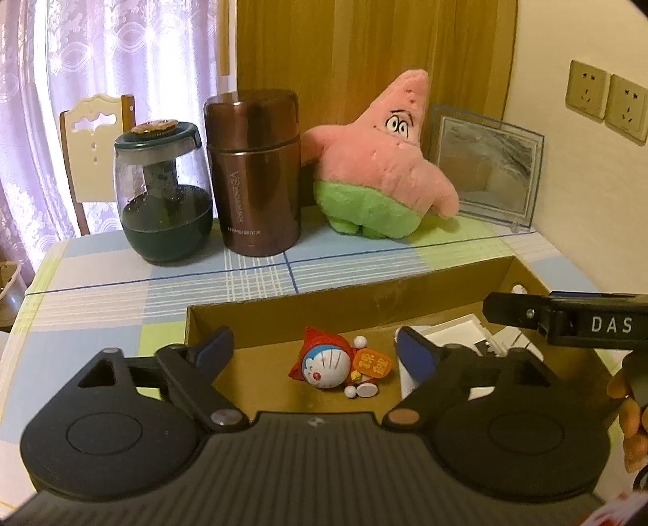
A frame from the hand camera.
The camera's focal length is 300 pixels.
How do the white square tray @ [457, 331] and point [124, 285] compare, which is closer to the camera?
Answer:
The white square tray @ [457, 331], by the look of it.
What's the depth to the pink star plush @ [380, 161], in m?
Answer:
That's 0.335 m.
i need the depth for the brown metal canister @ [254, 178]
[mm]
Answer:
That's 321 mm.
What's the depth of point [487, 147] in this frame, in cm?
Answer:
That's 42.2 cm.
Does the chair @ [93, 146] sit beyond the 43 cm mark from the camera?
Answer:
yes
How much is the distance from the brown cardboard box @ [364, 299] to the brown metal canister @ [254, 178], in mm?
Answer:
176 mm or so.
